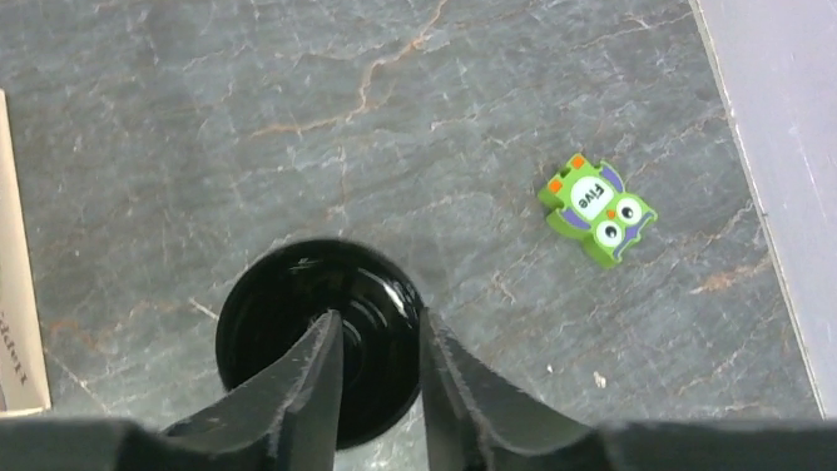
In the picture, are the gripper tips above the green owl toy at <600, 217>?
no
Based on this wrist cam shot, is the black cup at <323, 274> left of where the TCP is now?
yes
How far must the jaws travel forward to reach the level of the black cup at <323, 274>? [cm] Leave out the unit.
6.0
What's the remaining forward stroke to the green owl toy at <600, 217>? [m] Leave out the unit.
0.167
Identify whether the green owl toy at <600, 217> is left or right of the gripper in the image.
right
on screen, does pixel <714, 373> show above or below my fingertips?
below
